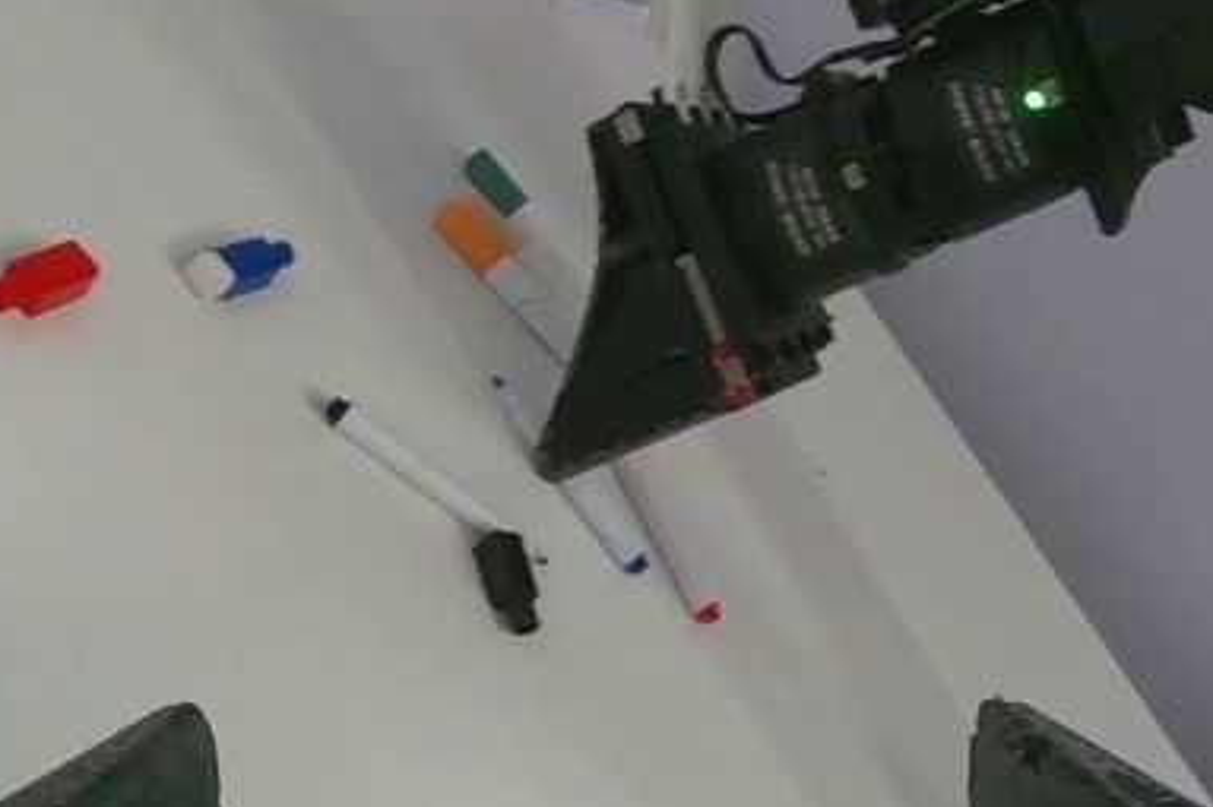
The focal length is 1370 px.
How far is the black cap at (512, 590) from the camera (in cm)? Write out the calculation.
Physical size ≈ 3.5 cm
Endpoints: (493, 531), (527, 633)
Size in pixels = √((527 − 493)² + (633 − 531)²) = 108 px
Distance = focal length × physical size ÷ size in pixels = 1370 × 3.5 ÷ 108 = 44.4 cm
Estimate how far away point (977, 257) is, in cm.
79.8
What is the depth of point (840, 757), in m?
0.508
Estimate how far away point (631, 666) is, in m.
0.456
